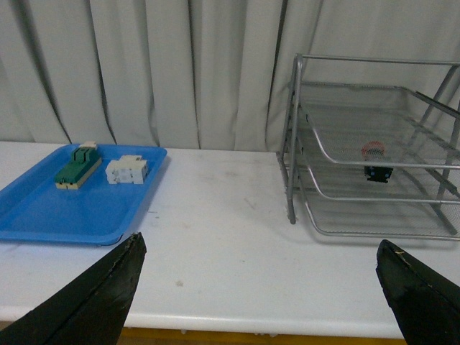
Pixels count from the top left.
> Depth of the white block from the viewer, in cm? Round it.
59 cm
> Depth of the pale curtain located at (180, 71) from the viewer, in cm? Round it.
63 cm
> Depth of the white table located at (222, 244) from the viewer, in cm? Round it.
46 cm
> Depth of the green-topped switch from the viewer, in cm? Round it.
61 cm
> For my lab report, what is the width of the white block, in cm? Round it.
8 cm
